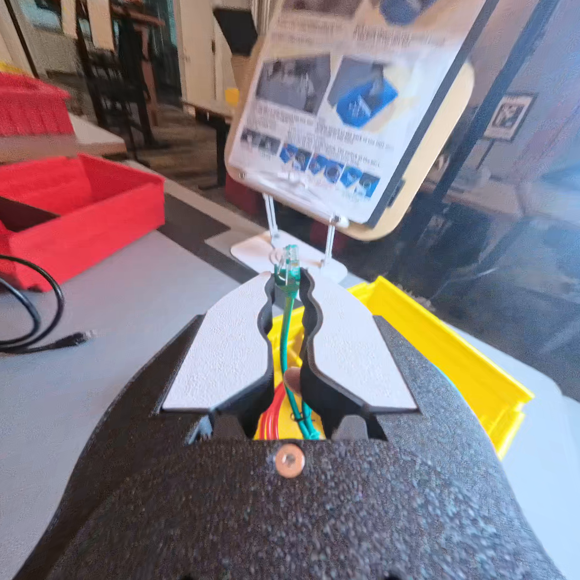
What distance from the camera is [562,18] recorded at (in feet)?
5.08

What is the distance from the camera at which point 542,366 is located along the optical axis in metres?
1.42

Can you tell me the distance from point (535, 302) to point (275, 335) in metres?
2.54

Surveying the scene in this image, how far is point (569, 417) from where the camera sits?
14.85 inches

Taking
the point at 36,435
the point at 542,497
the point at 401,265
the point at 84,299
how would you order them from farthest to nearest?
the point at 401,265 > the point at 84,299 > the point at 542,497 > the point at 36,435

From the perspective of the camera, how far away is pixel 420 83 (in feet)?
0.98

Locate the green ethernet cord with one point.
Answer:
(288,282)

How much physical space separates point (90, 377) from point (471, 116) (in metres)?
1.93

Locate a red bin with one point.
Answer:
(94, 201)

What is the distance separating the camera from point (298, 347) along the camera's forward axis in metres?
0.33

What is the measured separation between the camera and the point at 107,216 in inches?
15.94

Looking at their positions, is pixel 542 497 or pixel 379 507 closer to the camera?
pixel 379 507

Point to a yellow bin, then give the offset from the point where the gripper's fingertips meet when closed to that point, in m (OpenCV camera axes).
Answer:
[439,345], offset (0.197, 0.081, 0.175)

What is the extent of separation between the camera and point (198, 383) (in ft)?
0.23

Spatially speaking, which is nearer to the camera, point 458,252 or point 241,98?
point 241,98

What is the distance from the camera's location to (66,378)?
0.927ft

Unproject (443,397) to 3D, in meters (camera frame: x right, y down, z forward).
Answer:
(0.041, 0.029, 0.066)

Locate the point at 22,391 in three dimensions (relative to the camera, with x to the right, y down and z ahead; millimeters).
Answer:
(-291, 111, 265)

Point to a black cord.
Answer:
(34, 315)

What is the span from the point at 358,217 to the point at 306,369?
12.49 inches

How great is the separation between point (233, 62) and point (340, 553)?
2.44 metres
